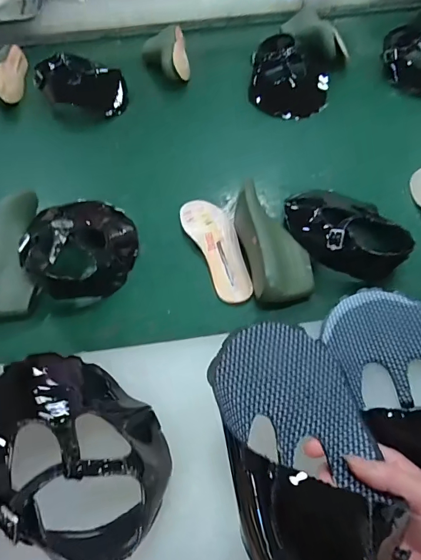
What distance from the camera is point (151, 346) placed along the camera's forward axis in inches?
18.01

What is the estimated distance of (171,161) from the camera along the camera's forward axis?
0.909 meters

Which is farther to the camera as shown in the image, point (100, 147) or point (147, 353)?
point (100, 147)

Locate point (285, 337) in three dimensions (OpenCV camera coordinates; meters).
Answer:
(0.063, 0.048, 0.349)

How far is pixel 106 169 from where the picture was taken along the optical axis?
0.876 meters

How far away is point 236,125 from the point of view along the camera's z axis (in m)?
0.904

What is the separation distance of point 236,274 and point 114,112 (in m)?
0.436

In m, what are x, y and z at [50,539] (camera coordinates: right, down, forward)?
(-0.123, 0.200, 0.322)

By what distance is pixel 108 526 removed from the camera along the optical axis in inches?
13.52

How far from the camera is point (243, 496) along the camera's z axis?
223mm

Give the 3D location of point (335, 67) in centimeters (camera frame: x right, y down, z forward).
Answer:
(25.4, -43.3, 85.1)

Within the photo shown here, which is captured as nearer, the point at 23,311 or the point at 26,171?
the point at 23,311

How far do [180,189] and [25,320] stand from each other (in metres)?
0.491

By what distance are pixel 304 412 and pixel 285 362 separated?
4.1cm

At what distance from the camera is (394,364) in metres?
0.420

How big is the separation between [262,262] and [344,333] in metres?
0.131

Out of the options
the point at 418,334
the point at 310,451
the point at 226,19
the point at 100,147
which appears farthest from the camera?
the point at 226,19

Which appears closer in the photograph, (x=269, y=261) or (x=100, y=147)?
(x=269, y=261)

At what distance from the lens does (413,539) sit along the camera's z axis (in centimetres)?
29.1

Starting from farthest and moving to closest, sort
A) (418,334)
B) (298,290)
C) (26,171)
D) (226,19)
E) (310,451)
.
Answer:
(226,19) > (26,171) > (298,290) > (418,334) > (310,451)

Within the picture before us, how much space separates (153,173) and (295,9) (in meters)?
0.520

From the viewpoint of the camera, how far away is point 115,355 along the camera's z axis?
17.35 inches

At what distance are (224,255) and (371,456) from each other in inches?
12.53
